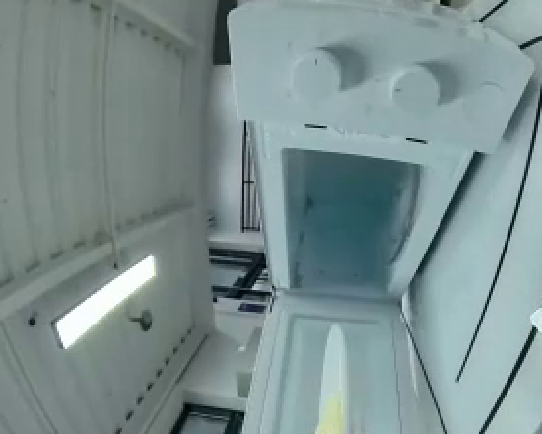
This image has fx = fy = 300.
Looking at the surface at (146, 150) and the surface at (231, 137), the camera sits closer to the surface at (146, 150).
Relative to the camera, the surface at (251, 91) sits at a depth of 25 cm.
The photo places the surface at (312, 73) at a depth of 23 cm.
Of the surface at (479, 322) and the surface at (213, 150), the one nearer the lens is the surface at (479, 322).
The camera depth at the surface at (152, 182) is 341 cm.
Between the surface at (312, 73) and the surface at (479, 322), the distance is 27 cm.
A straight line from the surface at (152, 182) to the surface at (146, 150) would be 35 cm long.
